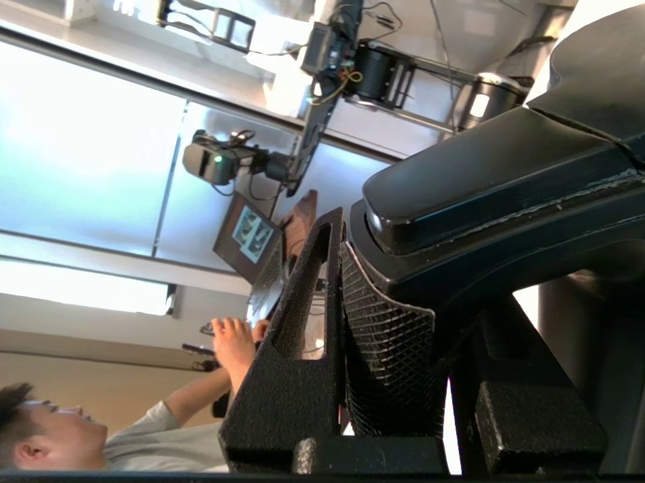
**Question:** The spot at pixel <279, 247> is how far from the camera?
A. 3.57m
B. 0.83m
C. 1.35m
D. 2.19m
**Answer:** C.

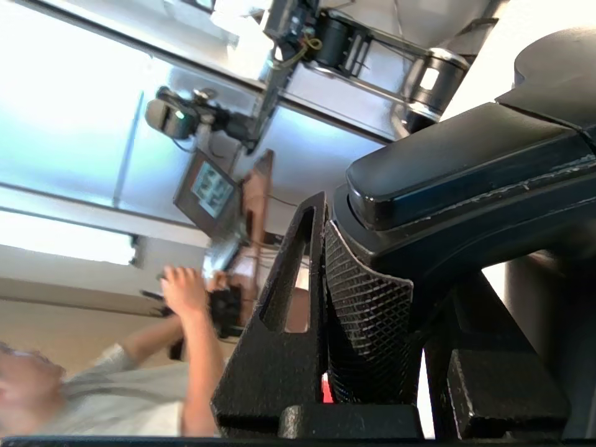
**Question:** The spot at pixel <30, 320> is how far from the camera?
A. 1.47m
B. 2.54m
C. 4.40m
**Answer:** B.

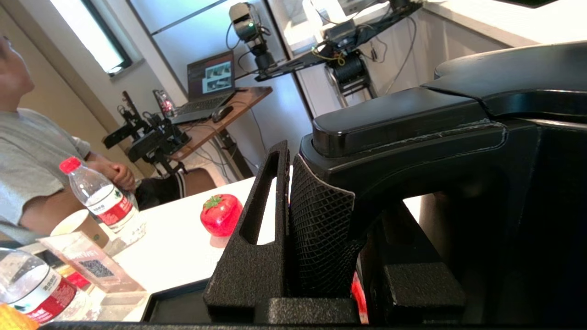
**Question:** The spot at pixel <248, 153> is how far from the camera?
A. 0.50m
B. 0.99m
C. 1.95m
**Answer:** C.

